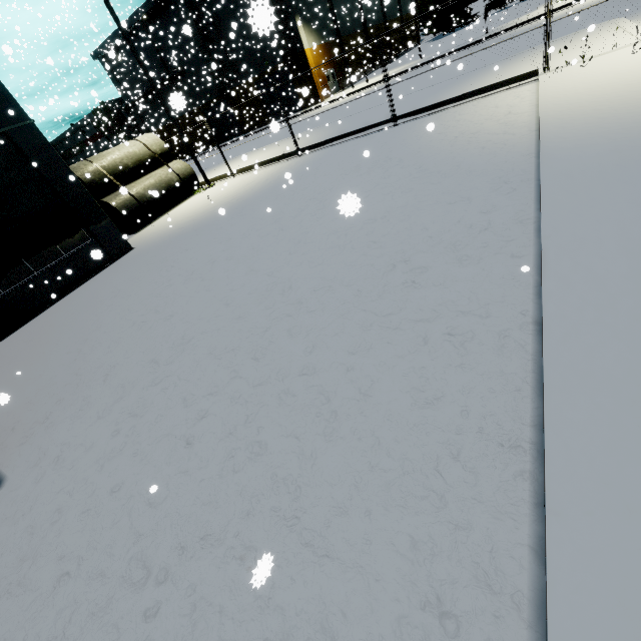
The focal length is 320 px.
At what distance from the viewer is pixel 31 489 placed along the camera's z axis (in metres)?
4.37

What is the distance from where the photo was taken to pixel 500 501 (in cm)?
236

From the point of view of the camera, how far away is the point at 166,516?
3.27 m

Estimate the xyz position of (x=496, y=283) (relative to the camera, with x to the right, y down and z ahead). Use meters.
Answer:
(2.25, -0.47, 4.11)

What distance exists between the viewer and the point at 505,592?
6.57 feet

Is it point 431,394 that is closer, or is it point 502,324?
point 431,394

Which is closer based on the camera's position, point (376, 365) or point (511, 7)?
point (376, 365)

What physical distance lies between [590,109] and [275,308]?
26.4ft

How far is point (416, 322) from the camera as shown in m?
4.10

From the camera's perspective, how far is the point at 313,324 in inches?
192

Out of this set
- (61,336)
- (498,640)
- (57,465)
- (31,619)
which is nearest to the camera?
(498,640)

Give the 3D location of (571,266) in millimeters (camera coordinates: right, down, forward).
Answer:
(2870, -613, 3666)

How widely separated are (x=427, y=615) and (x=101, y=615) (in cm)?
276

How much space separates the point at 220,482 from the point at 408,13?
86.9 m

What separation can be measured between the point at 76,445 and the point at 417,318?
524 cm

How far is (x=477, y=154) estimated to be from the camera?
773 cm

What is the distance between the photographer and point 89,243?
41.7ft

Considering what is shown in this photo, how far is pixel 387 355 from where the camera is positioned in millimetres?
3873

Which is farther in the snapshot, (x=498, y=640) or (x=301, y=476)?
(x=301, y=476)

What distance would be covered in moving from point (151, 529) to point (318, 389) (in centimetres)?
221

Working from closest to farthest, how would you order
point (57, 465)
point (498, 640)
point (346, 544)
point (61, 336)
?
point (498, 640), point (346, 544), point (57, 465), point (61, 336)

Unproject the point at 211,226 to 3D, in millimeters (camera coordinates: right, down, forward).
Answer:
(-4016, -3461, 11844)

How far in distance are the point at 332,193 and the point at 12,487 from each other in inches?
364
